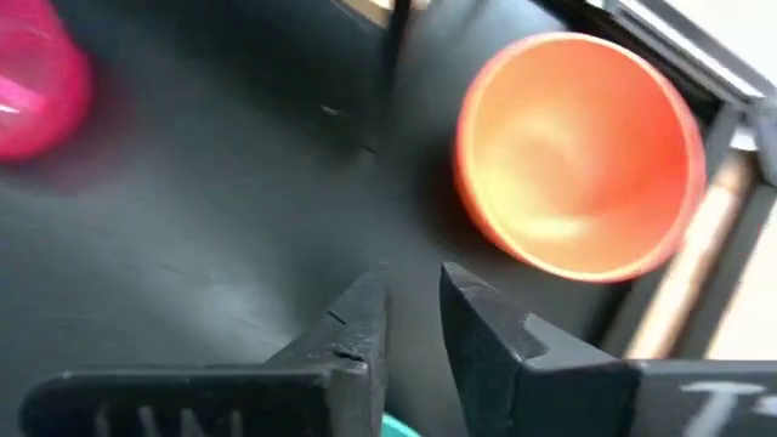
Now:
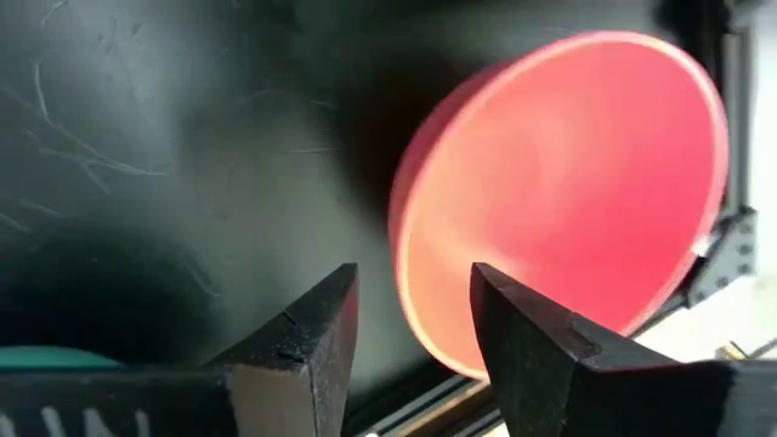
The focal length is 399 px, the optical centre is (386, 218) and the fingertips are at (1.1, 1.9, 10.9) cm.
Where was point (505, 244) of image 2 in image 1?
[569, 210]
